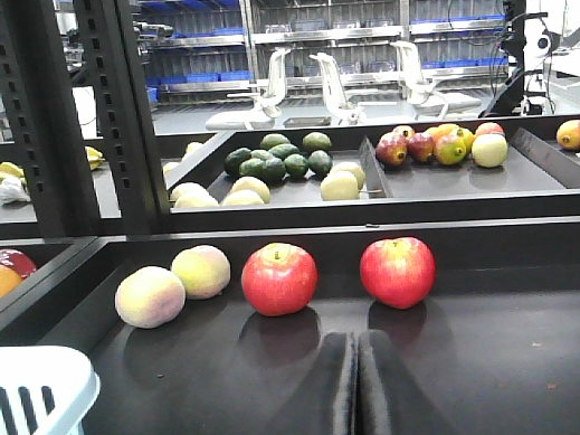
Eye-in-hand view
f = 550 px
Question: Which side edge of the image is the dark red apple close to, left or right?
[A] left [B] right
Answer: B

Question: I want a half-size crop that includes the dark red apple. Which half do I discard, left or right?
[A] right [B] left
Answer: B

